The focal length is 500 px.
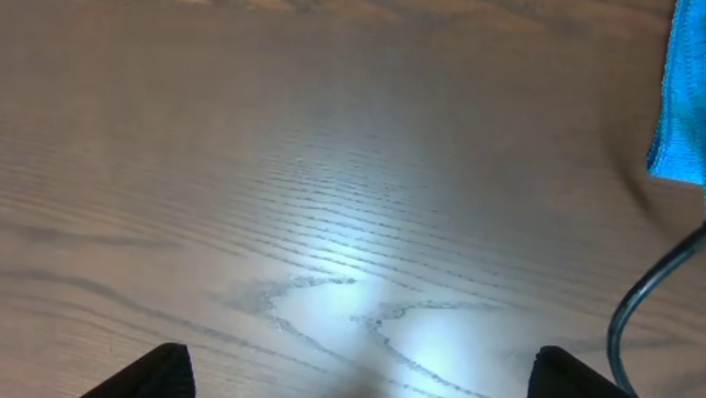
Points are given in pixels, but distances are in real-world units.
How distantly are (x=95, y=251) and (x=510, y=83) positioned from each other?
34.8 centimetres

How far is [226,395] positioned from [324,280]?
0.145 m

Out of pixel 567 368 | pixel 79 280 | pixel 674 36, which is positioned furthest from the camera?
pixel 79 280

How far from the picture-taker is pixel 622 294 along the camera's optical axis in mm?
322

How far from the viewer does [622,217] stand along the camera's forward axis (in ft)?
1.016

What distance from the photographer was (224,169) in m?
0.366

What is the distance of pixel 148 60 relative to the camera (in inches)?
14.09

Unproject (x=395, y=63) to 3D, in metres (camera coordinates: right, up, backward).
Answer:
(0.027, 0.086, -0.318)

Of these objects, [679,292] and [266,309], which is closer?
[679,292]

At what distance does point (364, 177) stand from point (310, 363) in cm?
15.8

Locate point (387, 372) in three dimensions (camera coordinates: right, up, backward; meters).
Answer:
(0.026, -0.131, -0.379)

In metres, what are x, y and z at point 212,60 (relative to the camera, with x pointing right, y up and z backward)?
(-0.098, 0.096, -0.346)

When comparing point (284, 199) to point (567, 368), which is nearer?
point (567, 368)

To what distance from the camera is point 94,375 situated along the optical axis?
0.452m

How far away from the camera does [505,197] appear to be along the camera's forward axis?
0.324m

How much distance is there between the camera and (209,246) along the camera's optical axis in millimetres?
387

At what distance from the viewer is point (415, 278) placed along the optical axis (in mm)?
354

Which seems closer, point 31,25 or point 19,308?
point 31,25

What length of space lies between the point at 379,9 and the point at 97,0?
0.207 m

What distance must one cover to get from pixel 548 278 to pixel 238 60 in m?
0.256

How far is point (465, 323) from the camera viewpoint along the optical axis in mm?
353

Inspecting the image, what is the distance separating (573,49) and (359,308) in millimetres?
224

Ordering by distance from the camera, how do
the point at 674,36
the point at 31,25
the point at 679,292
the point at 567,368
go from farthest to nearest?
1. the point at 31,25
2. the point at 679,292
3. the point at 674,36
4. the point at 567,368
